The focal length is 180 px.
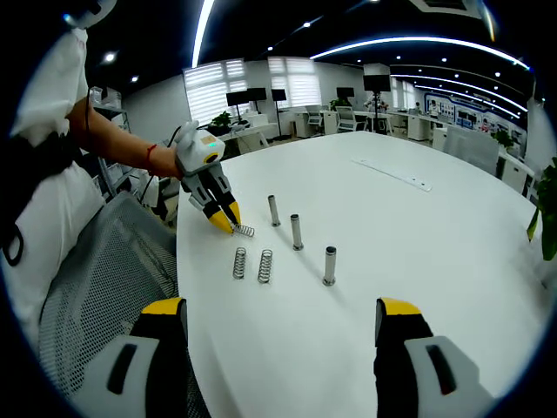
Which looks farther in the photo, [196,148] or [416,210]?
[416,210]

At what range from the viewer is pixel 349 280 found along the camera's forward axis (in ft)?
0.717

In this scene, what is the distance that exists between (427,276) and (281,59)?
227.04 inches

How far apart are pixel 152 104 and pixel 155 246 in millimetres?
4771

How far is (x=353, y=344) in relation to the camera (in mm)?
147

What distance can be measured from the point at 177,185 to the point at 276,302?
1955 mm

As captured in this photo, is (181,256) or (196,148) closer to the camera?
(196,148)

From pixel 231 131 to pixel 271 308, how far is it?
2.347 m

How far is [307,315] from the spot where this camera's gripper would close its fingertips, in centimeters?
8.6

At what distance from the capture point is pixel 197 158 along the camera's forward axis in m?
0.251

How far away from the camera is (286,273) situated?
0.246 metres

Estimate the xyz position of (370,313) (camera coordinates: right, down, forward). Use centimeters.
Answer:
(10.2, 11.2, 17.3)

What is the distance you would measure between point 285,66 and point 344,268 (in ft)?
18.598

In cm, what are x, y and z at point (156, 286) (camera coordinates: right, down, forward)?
(-21.9, 12.2, 24.8)

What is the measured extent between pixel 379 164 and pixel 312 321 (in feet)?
1.819

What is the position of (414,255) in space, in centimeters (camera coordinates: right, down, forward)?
(20.5, 6.1, 22.5)

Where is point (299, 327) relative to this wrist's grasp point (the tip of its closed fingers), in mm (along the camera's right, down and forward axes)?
(16, 63, 51)

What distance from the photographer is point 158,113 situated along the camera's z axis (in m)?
3.156

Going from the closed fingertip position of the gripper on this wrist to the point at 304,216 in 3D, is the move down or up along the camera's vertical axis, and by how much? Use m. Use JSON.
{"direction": "up", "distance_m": 0.061}

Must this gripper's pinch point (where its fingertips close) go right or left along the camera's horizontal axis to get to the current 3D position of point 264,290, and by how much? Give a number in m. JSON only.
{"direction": "left", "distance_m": 0.028}

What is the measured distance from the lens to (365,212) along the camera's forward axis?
1.110 ft

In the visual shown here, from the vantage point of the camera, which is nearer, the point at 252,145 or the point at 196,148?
the point at 196,148

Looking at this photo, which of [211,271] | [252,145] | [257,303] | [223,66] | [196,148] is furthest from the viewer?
[223,66]

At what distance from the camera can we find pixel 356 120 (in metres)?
3.208

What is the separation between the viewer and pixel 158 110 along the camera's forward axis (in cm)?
311.5

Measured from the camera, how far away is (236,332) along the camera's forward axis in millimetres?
178

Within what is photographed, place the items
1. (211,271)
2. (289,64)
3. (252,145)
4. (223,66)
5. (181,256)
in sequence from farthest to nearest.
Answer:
(289,64) → (223,66) → (252,145) → (181,256) → (211,271)
